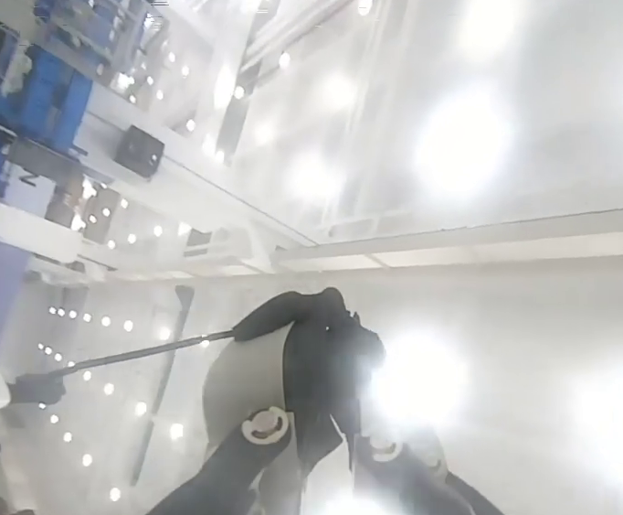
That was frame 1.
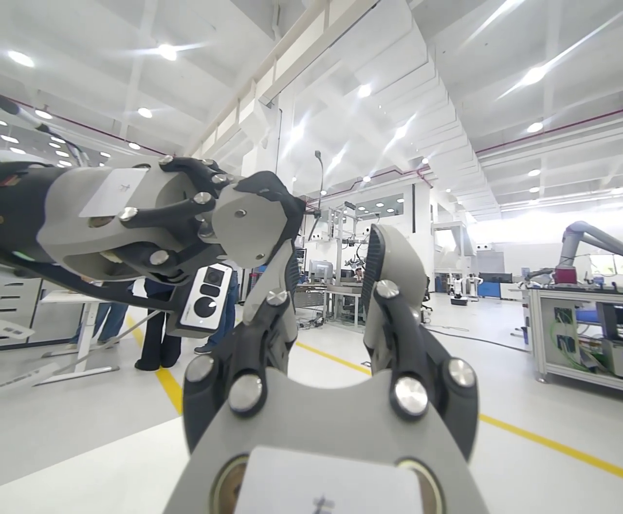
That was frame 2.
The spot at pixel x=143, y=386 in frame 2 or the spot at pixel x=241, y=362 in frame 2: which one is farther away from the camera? the spot at pixel x=143, y=386 in frame 2
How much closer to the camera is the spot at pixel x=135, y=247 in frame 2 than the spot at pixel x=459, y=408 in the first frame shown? 374 cm
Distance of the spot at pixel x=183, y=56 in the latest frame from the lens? 328 cm
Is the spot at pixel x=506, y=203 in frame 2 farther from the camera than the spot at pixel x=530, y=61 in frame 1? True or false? true
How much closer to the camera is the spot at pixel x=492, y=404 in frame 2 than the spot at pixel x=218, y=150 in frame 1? 505 cm
